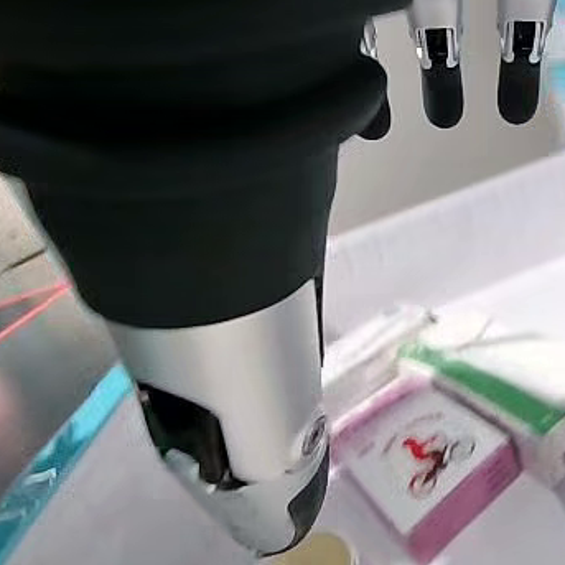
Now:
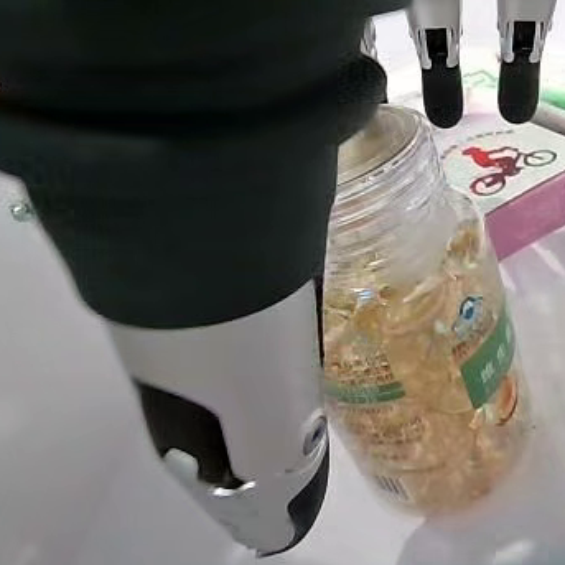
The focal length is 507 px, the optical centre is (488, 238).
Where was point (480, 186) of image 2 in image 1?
[416, 486]
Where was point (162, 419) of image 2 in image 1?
on the gripper
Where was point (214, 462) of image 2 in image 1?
on the gripper
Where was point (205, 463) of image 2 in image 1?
on the gripper
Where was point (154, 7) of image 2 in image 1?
on the gripper
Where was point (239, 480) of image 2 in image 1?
on the gripper
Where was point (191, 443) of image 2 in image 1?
on the gripper
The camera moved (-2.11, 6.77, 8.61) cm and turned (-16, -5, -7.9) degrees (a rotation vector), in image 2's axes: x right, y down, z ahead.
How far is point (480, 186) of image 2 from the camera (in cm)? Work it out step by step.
In image 1: (416, 486)
Lens distortion: small
Corrected for the turn = (416, 486) rotated by (16, 5, 7.9) degrees = (444, 319)
Parallax in y = 319 - 186 = 133 px
Pixels from centre = 319 - 238 = 81 px
Depth = (focal length * move down - pixels from centre * move ahead) / parallax = (507 * 6.77 - 81 * 8.61) / 133 = (3432.39 - 697.41) / 133 = 2734.98 / 133 = 20.6 cm
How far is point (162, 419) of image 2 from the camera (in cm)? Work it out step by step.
In image 1: it moves with the camera, so can't triangulate
Depth ~ 6.5 cm
